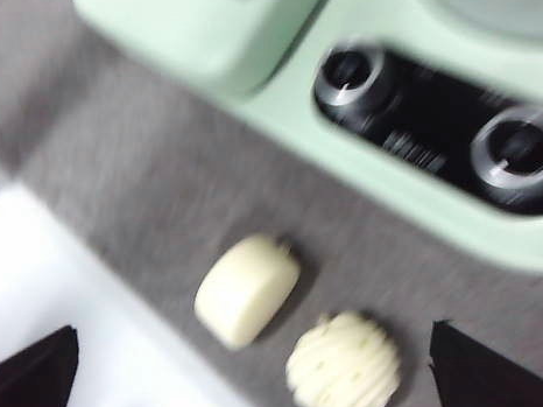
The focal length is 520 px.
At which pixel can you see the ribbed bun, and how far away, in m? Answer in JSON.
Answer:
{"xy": [343, 369], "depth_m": 0.263}

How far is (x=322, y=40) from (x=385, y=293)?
5.56 inches

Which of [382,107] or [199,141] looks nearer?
[382,107]

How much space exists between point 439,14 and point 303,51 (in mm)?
70

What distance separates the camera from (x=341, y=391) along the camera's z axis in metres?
0.259

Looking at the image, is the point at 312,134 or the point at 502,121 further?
the point at 312,134

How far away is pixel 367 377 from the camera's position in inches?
10.25

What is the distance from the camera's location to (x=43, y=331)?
391 millimetres

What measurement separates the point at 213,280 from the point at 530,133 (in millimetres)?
175

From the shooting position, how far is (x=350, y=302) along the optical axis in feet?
0.978

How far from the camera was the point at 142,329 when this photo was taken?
1.155 ft

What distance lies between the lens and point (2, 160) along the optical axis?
1.531ft

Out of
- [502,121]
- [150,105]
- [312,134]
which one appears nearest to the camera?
[502,121]

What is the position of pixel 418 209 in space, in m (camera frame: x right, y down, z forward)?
(0.066, 0.003, 0.236)

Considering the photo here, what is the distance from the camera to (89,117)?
1.420 feet

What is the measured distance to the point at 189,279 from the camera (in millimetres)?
347

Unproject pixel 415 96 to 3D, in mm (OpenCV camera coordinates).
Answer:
(67, -50, 251)

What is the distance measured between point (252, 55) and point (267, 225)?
10.9 cm

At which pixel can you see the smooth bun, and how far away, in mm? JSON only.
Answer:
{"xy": [245, 288], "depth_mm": 289}
